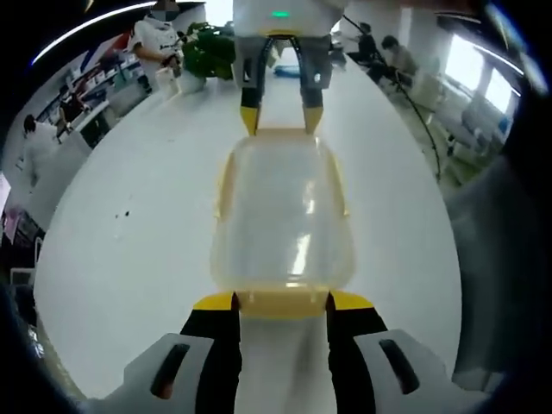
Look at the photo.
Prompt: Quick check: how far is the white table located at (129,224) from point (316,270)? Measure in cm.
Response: Approximately 30.8 cm.

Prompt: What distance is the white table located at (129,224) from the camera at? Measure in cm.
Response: The depth is 23.6 cm.

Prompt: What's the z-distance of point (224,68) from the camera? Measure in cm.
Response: Roughly 44.9 cm.

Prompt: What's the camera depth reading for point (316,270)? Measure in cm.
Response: I'd say 18.7 cm.

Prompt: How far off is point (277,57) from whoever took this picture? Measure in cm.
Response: 55.2 cm or so.

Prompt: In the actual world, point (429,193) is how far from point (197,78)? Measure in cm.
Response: Roughly 81.6 cm.

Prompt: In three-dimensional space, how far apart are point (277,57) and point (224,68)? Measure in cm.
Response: Looks like 24.8 cm.

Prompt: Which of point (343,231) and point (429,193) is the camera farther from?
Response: Point (429,193) is more distant.

